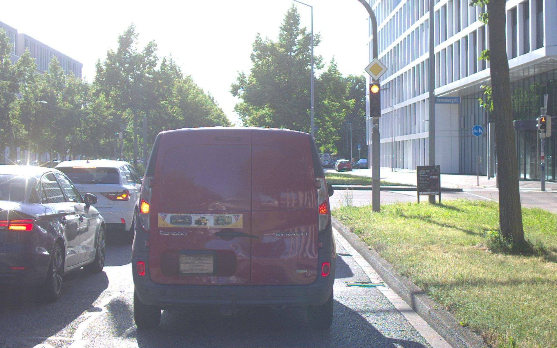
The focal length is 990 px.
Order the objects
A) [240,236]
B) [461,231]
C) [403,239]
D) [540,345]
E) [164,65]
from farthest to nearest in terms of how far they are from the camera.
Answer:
1. [164,65]
2. [461,231]
3. [403,239]
4. [240,236]
5. [540,345]

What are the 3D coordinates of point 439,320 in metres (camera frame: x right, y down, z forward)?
(1.48, 1.35, 9.00)

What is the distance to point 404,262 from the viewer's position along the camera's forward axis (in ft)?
43.2

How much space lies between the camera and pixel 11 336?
27.8 feet

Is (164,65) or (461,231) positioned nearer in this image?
(461,231)

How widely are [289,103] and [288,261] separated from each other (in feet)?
191

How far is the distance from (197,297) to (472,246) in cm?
841

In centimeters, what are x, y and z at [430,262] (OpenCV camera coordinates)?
(200, 120, 1293)

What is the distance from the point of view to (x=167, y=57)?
229 ft

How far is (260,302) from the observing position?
8172 millimetres

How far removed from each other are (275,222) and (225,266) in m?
0.55

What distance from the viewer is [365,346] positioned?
8232 millimetres

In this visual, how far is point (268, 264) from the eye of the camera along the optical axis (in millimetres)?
8213

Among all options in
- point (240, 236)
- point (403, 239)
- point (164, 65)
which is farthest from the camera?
point (164, 65)

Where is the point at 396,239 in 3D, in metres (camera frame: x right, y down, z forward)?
(1.98, 1.14, 16.43)

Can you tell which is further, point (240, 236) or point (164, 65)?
point (164, 65)

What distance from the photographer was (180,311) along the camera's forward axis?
8.67 m

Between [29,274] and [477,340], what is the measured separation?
432cm

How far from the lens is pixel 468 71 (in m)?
73.7

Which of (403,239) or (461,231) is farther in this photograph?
(461,231)

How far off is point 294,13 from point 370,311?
199 feet

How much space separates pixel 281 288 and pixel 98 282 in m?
4.38

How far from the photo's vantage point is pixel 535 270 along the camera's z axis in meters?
12.3
